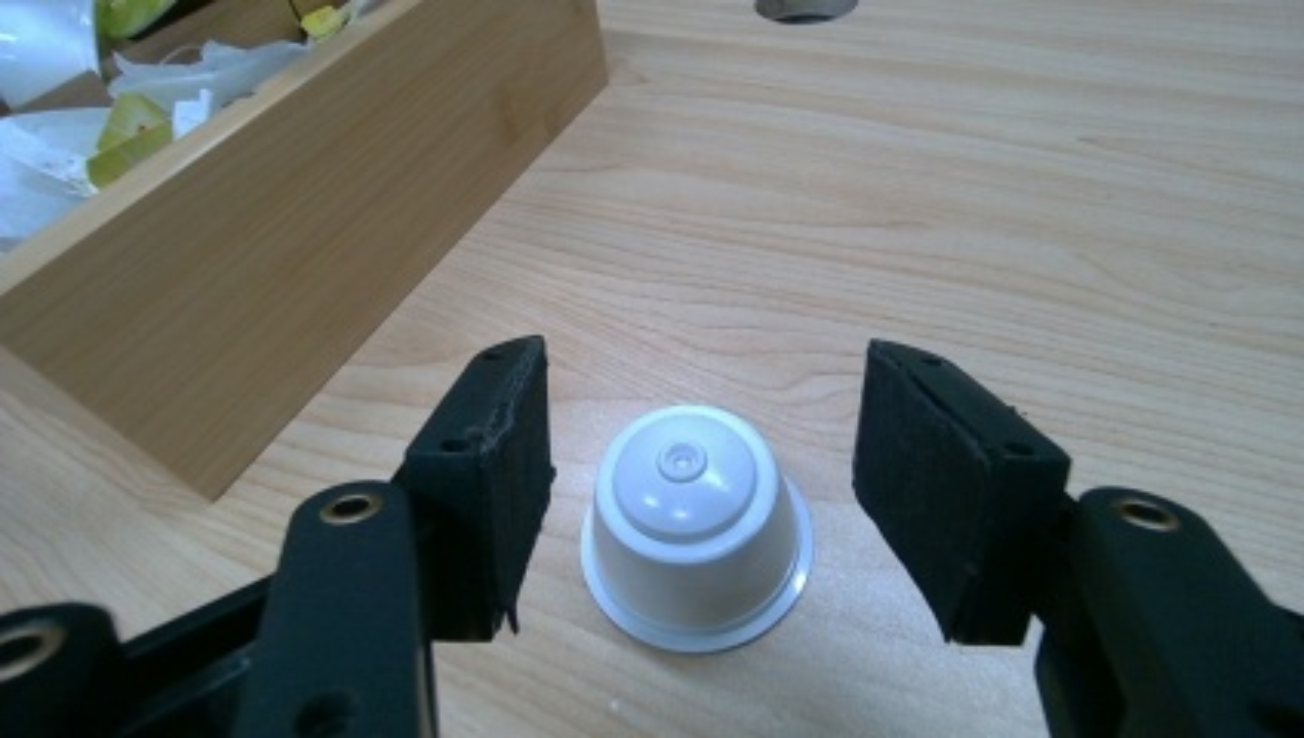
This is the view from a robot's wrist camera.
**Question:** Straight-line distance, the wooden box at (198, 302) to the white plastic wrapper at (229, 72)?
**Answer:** Approx. 6.9 cm.

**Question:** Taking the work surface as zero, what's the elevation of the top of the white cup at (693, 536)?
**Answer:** Approx. 3.3 cm.

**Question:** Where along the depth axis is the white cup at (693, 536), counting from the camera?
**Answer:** Approx. 12.7 cm.

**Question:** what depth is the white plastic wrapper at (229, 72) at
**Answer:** Approx. 18.3 cm.

